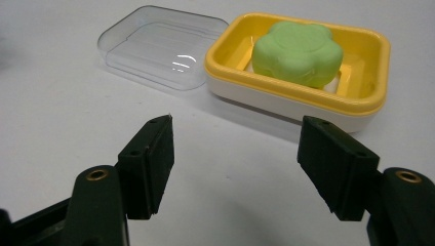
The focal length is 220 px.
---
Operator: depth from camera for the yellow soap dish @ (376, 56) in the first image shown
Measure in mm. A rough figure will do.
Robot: It's roughly 170 millimetres from the lens.
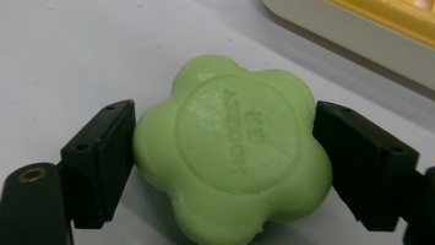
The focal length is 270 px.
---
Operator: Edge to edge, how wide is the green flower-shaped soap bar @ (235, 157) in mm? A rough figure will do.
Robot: roughly 56 millimetres
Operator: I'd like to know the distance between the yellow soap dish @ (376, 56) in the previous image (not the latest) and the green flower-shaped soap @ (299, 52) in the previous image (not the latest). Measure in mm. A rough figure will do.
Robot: Roughly 67 millimetres in a straight line.
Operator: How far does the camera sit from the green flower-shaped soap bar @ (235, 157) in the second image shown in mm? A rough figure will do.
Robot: The camera is 70 millimetres from the green flower-shaped soap bar @ (235, 157) in the second image shown.
